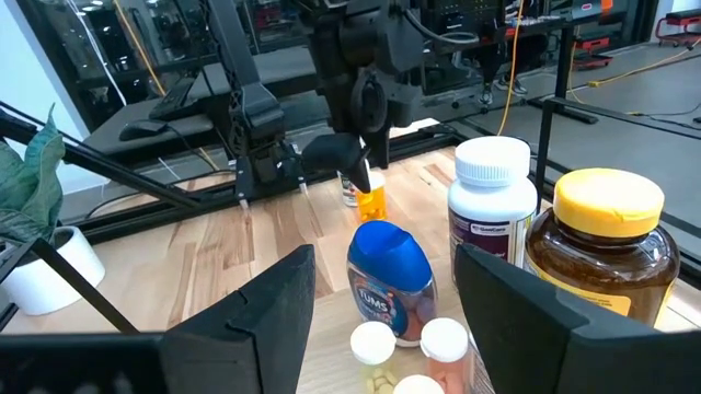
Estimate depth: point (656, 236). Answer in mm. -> Roughly 172 mm
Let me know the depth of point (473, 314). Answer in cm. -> Roughly 9.2 cm
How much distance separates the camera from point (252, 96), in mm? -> Roughly 549 mm
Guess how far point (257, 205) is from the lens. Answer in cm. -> Roughly 60.5 cm
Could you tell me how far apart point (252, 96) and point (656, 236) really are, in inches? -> Roughly 20.4 in
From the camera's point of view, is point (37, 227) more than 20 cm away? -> Yes
